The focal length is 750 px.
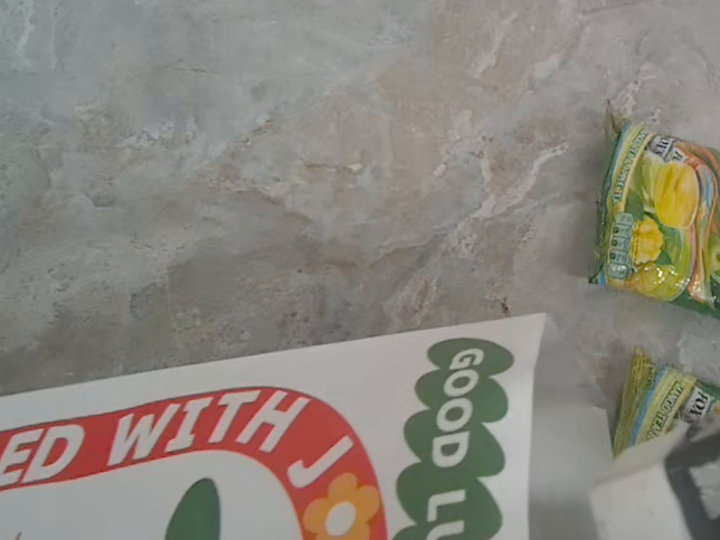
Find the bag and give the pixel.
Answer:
(698,229)

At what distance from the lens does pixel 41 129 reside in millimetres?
500

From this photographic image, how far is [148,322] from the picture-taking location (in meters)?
0.45

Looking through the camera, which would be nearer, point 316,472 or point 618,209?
point 316,472

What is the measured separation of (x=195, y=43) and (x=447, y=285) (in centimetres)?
22.9

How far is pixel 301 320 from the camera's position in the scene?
0.45 meters

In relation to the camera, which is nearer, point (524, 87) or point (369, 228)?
point (369, 228)

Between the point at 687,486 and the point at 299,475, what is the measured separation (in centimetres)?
8.2

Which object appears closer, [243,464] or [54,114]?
[243,464]

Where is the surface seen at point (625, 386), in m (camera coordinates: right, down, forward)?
(0.157, 0.066, 0.424)

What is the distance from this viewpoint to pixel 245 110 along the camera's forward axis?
51.3cm

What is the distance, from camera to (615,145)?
1.566 ft

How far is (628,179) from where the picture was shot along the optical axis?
1.511ft

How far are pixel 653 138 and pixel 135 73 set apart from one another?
1.100 ft

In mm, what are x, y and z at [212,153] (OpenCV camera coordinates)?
(-81, -68, 497)

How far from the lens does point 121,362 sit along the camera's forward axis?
0.44 meters

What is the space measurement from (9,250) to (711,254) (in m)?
0.40

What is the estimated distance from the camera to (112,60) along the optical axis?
1.717 ft
